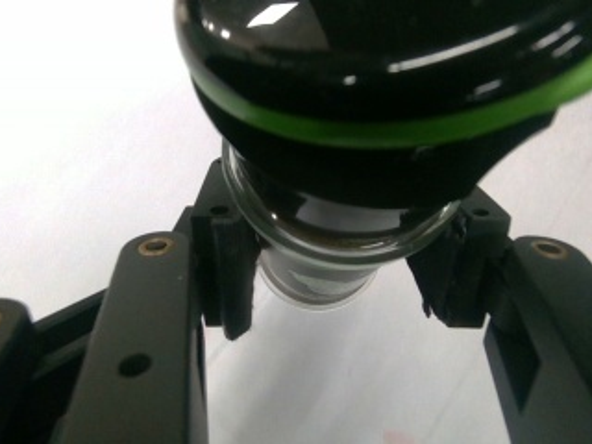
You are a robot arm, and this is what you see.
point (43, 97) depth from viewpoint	208 millimeters
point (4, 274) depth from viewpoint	176 millimeters
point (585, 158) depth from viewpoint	222 millimeters
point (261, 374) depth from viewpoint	169 millimeters
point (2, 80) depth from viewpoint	210 millimeters
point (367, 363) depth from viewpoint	175 millimeters
